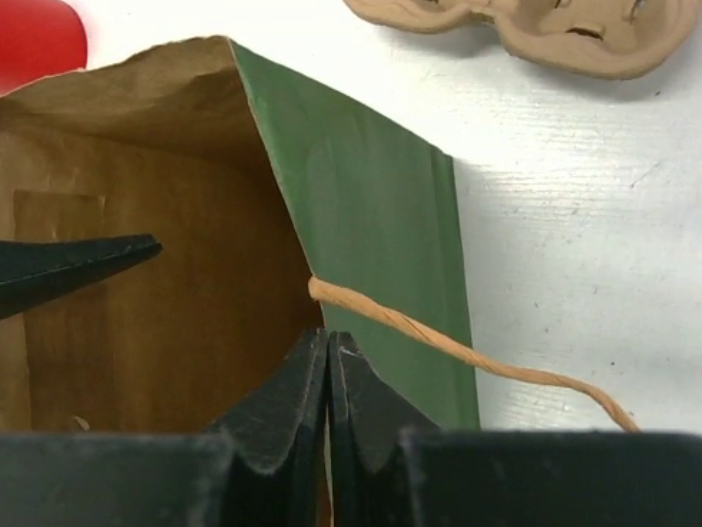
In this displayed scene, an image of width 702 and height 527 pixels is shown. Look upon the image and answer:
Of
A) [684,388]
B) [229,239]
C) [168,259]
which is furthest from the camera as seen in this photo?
[684,388]

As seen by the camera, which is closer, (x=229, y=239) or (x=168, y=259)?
(x=168, y=259)

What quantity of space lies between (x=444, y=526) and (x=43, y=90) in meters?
0.204

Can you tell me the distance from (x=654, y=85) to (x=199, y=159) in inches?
10.76

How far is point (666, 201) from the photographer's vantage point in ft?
1.131

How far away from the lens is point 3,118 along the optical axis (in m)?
0.194

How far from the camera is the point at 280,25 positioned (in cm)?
44.2

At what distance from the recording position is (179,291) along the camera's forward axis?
10.34 inches

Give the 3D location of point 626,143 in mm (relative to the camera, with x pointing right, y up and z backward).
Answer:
(171, 74, -352)

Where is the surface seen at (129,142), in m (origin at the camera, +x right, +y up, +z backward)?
(-0.093, 0.051, -0.233)

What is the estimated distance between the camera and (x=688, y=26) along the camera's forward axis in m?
0.290

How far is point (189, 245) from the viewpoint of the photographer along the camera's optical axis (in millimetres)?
267

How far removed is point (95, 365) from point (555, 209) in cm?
28.8

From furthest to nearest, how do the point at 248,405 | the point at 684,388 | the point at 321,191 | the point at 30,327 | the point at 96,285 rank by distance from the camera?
the point at 684,388 > the point at 96,285 > the point at 30,327 > the point at 321,191 > the point at 248,405

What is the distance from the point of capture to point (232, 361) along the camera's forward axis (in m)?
0.291

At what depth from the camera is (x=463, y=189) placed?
0.393 m

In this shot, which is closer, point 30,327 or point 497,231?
point 30,327

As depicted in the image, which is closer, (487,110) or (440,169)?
(440,169)

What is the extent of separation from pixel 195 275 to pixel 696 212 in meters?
0.292

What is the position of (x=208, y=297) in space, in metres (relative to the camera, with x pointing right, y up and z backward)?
(-0.071, -0.017, -0.279)

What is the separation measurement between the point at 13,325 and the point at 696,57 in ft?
1.249

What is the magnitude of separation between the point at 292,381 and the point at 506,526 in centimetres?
7.6

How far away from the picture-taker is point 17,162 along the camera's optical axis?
20.1cm
